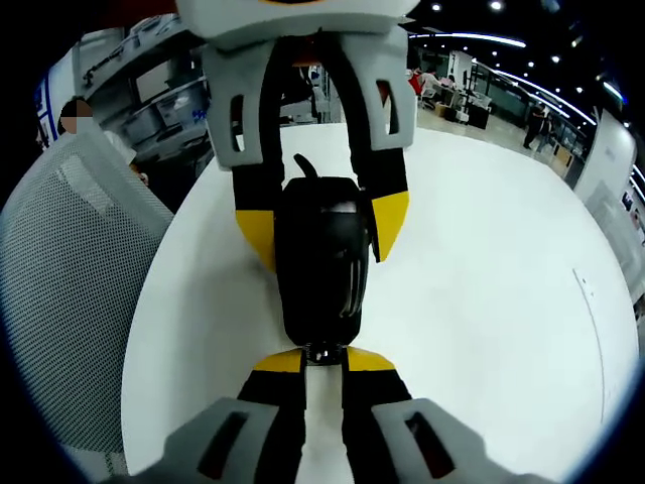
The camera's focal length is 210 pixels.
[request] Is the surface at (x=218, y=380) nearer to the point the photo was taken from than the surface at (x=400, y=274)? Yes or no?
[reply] yes
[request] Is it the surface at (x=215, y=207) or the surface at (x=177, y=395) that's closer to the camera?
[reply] surface at (x=177, y=395)
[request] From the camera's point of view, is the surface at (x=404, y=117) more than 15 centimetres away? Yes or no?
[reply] no
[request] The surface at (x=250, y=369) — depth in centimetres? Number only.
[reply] 12.2
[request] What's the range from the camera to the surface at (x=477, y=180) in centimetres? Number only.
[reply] 27.7
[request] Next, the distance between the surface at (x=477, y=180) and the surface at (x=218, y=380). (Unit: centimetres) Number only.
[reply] 41.9
